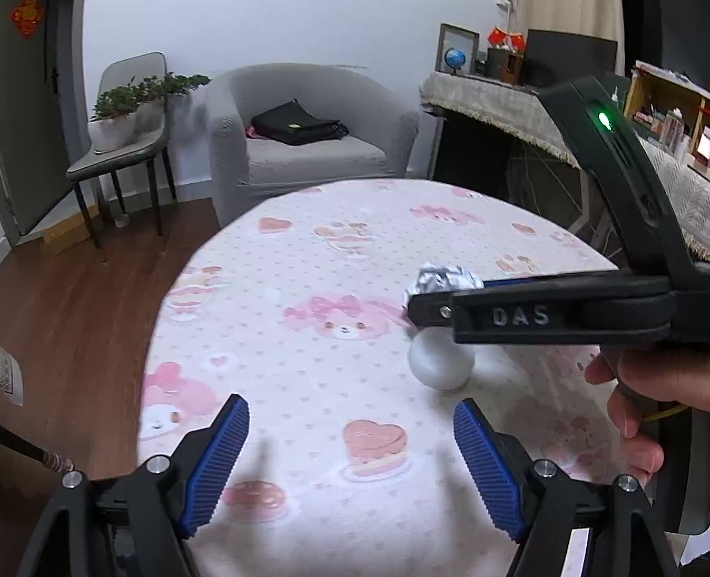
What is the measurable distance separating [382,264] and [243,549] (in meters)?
0.215

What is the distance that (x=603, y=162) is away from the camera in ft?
0.273

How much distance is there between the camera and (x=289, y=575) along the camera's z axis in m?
0.088

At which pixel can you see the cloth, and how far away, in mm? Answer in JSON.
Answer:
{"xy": [299, 261], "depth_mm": 248}

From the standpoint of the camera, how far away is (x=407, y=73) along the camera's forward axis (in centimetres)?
138.3

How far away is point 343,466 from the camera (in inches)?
5.14

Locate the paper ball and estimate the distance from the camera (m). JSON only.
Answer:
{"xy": [444, 280], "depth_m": 0.179}

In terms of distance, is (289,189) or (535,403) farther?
(289,189)

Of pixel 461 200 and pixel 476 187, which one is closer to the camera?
pixel 461 200

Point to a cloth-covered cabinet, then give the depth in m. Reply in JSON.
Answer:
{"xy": [500, 103], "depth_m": 1.014}

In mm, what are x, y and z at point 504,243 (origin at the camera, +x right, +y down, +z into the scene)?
(155, -49, 310)

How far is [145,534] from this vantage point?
4.3cm

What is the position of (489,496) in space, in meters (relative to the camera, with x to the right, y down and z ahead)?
(0.040, 0.060, 0.075)

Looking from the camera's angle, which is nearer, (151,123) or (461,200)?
(461,200)

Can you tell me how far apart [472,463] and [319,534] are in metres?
0.070

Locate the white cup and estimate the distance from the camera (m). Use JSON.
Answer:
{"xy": [440, 362], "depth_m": 0.169}

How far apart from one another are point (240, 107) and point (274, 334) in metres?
1.280

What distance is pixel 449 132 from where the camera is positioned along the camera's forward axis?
53.81 inches

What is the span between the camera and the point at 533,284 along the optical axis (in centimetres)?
9.8

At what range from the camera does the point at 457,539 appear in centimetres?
10.4

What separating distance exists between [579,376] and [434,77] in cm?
166.6
